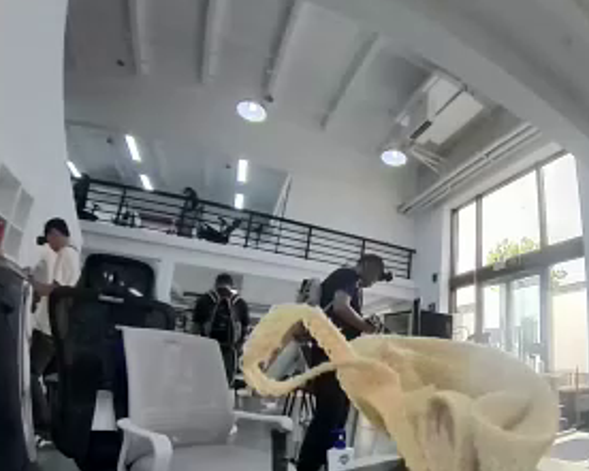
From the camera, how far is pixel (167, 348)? 1.319 m
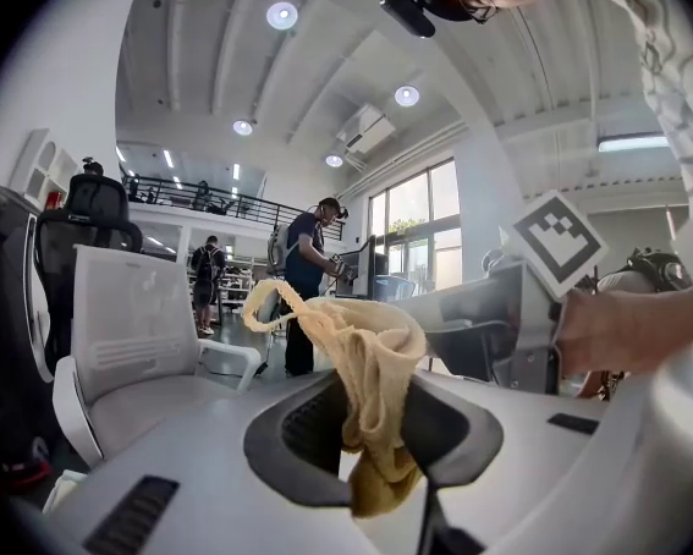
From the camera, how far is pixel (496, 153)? 1.376 m
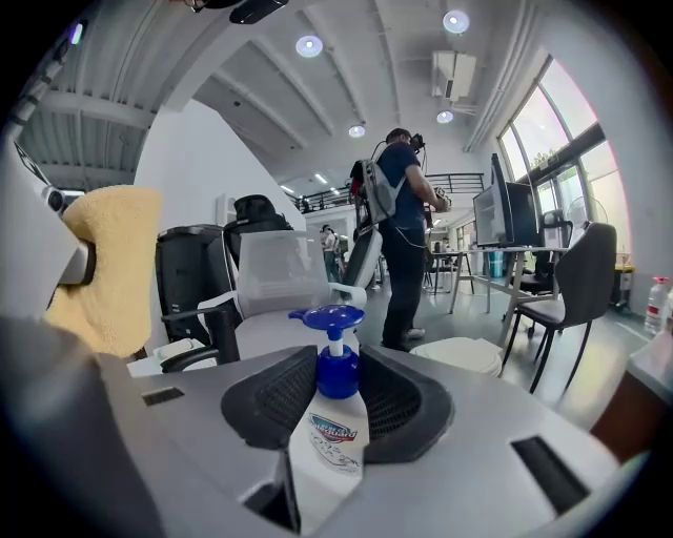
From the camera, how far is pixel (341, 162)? 5.897 m
